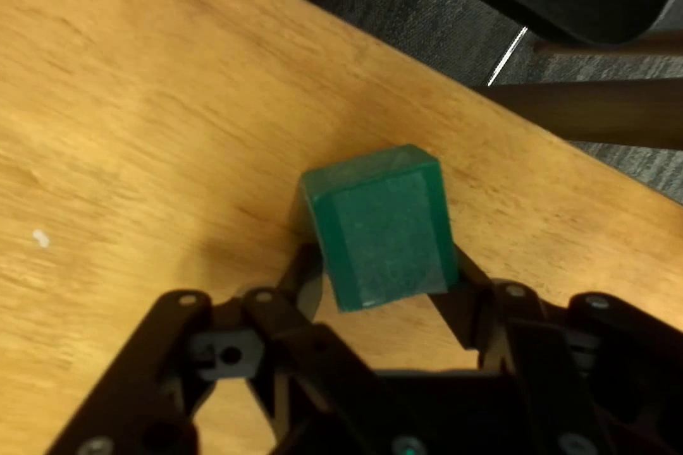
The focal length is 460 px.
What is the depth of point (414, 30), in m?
0.91
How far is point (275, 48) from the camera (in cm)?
13.9
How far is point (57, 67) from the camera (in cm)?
13.2
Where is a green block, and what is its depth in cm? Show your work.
Pixel: (387, 237)
Edge pixels: (365, 154), (396, 300)
Size in pixels = √((396 − 365)² + (300 − 154)²) = 149 px
Physical size ≈ 4.7 cm
Distance from the camera = focal length × physical size ÷ size in pixels = 460 × 4.7 ÷ 149 = 14.5 cm
